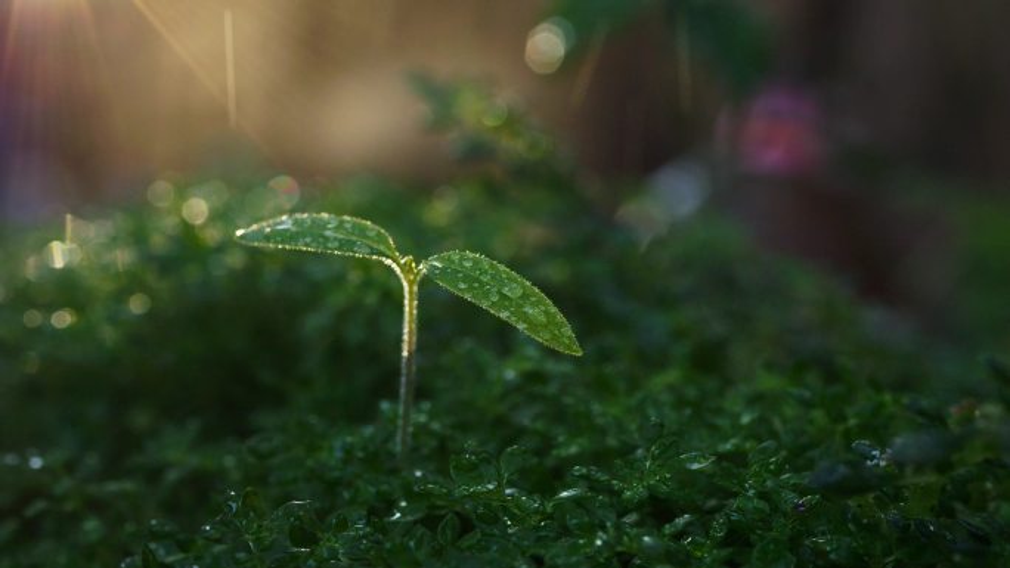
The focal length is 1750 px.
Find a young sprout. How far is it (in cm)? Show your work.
Location: (409, 272)
Edge pixels: (241, 230), (581, 348)
Apparent span = sqrt((581 - 241)^2 + (348 - 230)^2) = 360 px
Physical span: about 4.3 cm
Distance = focal length * physical span / apparent span = 1750 * 4.3 / 360 = 20.9 cm
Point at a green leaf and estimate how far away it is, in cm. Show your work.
Location: (322, 235)
Edge pixels: (238, 230), (394, 245)
Apparent span = sqrt((394 - 238)^2 + (245 - 230)^2) = 157 px
Physical span: about 1.9 cm
Distance = focal length * physical span / apparent span = 1750 * 1.9 / 157 = 21.2 cm
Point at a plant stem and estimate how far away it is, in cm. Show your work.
Location: (408, 351)
Edge pixels: (402, 459), (411, 258)
Apparent span = sqrt((411 - 402)^2 + (459 - 258)^2) = 201 px
Physical span: about 2.5 cm
Distance = focal length * physical span / apparent span = 1750 * 2.5 / 201 = 21.8 cm
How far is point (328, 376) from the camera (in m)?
0.287
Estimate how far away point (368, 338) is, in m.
0.290
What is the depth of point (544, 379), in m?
0.257
